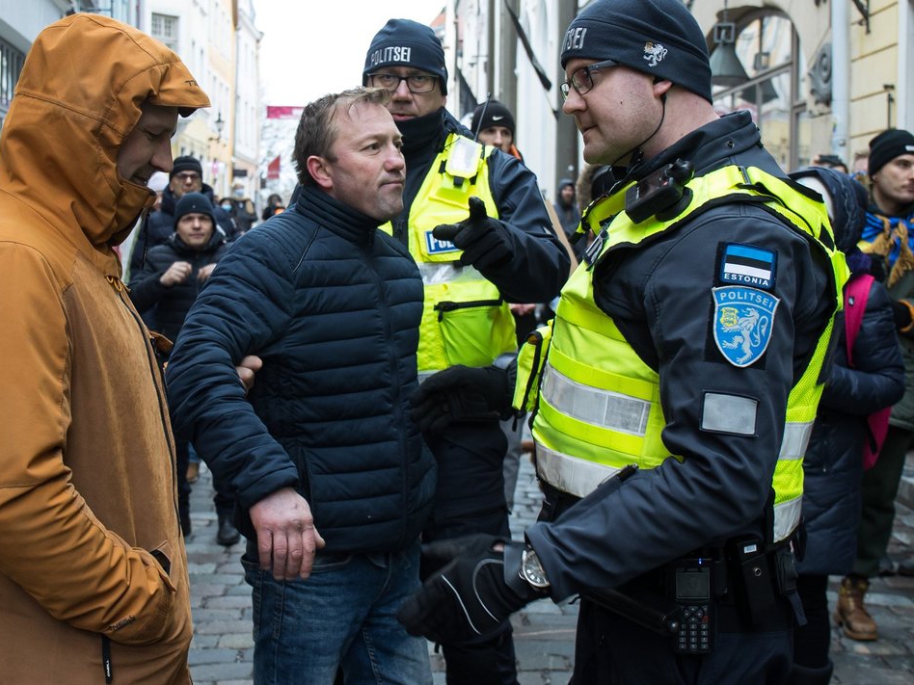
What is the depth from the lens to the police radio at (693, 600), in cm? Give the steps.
Opposite edges: (692, 559), (695, 654)
True size across the line of sight ≈ 19.1 cm
Size in pixels = √((695 - 692)² + (654 - 559)²) = 95 px
Focal length ≈ 1140 px
Depth = focal length × true size / size in pixels = 1140 × 19.1 / 95 = 229.2 cm
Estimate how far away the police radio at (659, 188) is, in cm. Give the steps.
Opposite edges: (624, 212), (693, 174)
True size across the line of sight ≈ 15.5 cm
Size in pixels = √((693 - 624)² + (212 - 174)²) = 79 px
Depth = focal length × true size / size in pixels = 1140 × 15.5 / 79 = 223.7 cm
